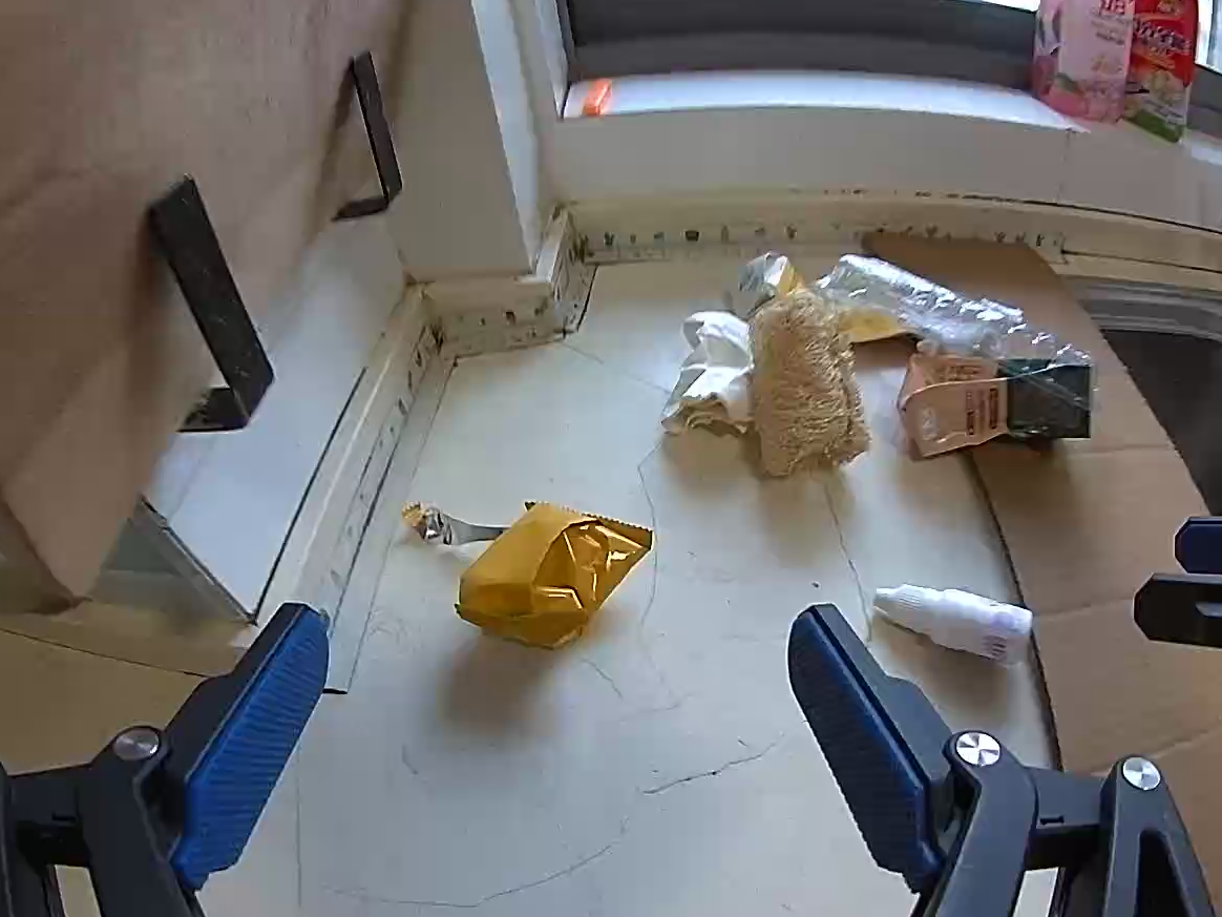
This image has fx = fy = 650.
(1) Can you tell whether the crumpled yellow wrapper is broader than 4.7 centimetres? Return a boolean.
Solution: True
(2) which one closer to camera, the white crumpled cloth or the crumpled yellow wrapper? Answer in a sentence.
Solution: Of the white crumpled cloth and the crumpled yellow wrapper, the lower depth value goes to the crumpled yellow wrapper.
